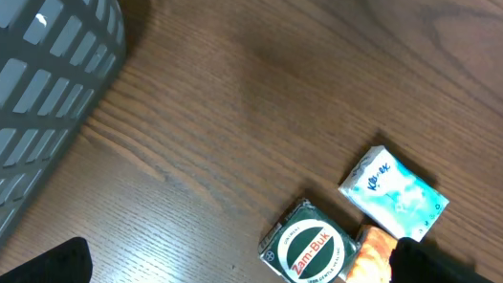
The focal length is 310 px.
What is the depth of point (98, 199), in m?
0.283
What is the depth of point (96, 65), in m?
0.229
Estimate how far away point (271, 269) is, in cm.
28.5
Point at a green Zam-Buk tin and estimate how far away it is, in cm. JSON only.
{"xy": [307, 250], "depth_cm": 26.0}
